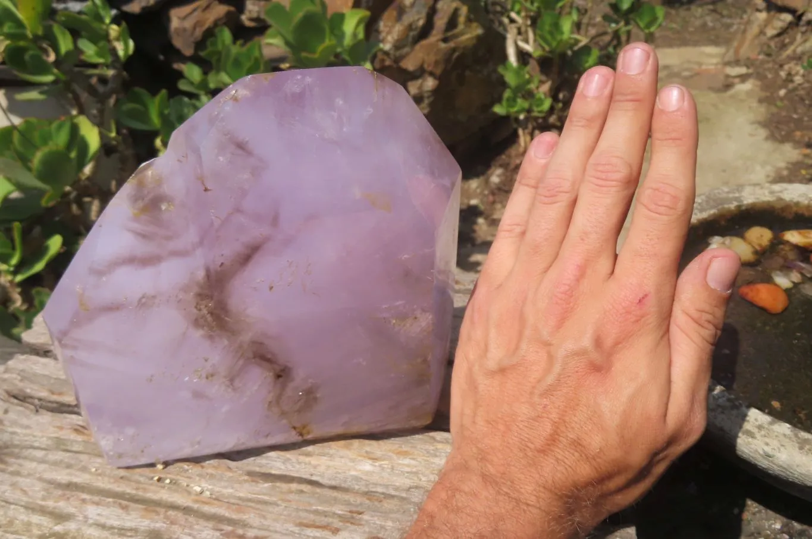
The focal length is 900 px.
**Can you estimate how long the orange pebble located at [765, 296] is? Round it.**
About 3 cm.

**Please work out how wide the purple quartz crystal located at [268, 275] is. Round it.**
About 18 cm.

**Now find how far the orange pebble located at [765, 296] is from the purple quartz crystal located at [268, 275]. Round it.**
About 32 cm.

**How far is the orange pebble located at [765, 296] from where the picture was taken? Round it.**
About 53 cm.

